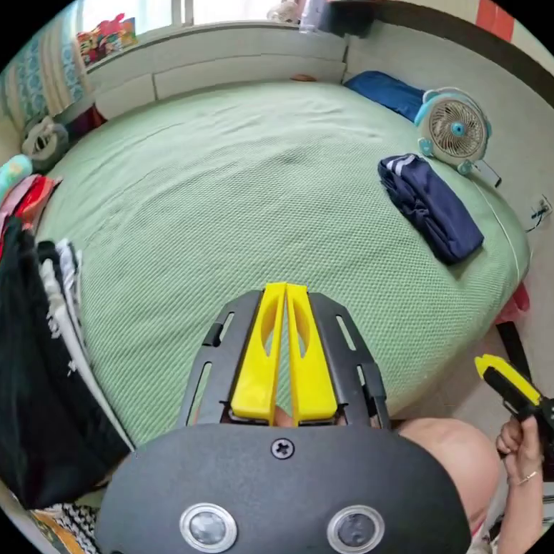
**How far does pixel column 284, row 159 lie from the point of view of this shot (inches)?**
19.0 in

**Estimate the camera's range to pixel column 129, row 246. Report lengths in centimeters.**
34.6 cm

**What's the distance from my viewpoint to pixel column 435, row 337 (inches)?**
11.2 in

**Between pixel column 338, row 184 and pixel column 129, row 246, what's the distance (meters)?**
0.479 m

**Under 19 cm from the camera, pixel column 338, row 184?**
no

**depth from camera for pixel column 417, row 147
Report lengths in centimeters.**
63.4 cm

